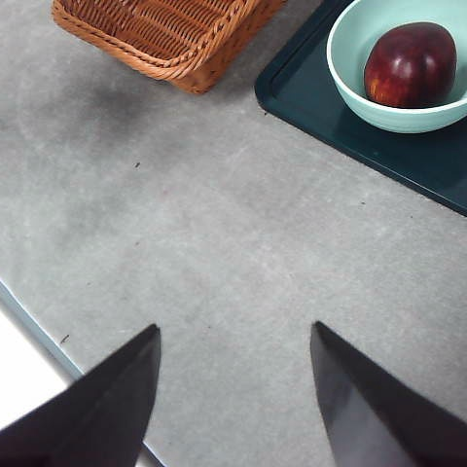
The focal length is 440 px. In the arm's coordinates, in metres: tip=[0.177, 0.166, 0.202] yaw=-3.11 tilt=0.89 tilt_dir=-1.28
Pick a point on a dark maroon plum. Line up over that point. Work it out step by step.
Dark maroon plum: at (411, 65)
Going straight down, the gripper lands at: (319, 407)
Gap right in the image ≈ 0.085 m
Gap up in the image ≈ 0.206 m
Image right, in the arm's axes = (cos(yaw), sin(yaw)) = (cos(-3.11), sin(-3.11)) = (-1.000, -0.032)
Image up, in the arm's axes = (-sin(yaw), cos(yaw)) = (0.032, -1.000)
Move = gap right × image right + gap up × image up = 0.085 × (-1.000, -0.032) + 0.206 × (0.032, -1.000) = (-0.078, -0.209) m
Target = tip + move = (0.177, 0.166) + (-0.078, -0.209) = (0.099, -0.043) m
Distance to move = √((-0.078)² + (-0.209)²) = 0.223 m
Lined up before the move (within 0.02 m)? 0.223 ≥ 0.02, so no
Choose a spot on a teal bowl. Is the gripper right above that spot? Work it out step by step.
Teal bowl: at (342, 44)
Going straight down, the gripper lands at: (319, 407)
Gap right in the image ≈ 0.044 m
Gap up in the image ≈ 0.246 m
Image right, in the arm's axes = (cos(yaw), sin(yaw)) = (cos(-3.11), sin(-3.11)) = (-1.000, -0.032)
Image up, in the arm's axes = (-sin(yaw), cos(yaw)) = (0.032, -1.000)
Move = gap right × image right + gap up × image up = 0.044 × (-1.000, -0.032) + 0.246 × (0.032, -1.000) = (-0.036, -0.247) m
Target = tip + move = (0.177, 0.166) + (-0.036, -0.247) = (0.141, -0.081) m
Distance to move = √((-0.036)² + (-0.247)²) = 0.250 m
Lined up (within 0.02 m)? 0.250 ≥ 0.02, so no
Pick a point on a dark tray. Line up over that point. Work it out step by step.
Dark tray: at (381, 157)
Going straight down, the gripper lands at: (319, 407)
Gap right in the image ≈ 0.061 m
Gap up in the image ≈ 0.172 m
Image right, in the arm's axes = (cos(yaw), sin(yaw)) = (cos(-3.11), sin(-3.11)) = (-1.000, -0.032)
Image up, in the arm's axes = (-sin(yaw), cos(yaw)) = (0.032, -1.000)
Move = gap right × image right + gap up × image up = 0.061 × (-1.000, -0.032) + 0.172 × (0.032, -1.000) = (-0.055, -0.174) m
Target = tip + move = (0.177, 0.166) + (-0.055, -0.174) = (0.122, -0.008) m
Distance to move = √((-0.055)² + (-0.174)²) = 0.182 m
Lined up before the move (within 0.02 m)? 0.182 ≥ 0.02, so no
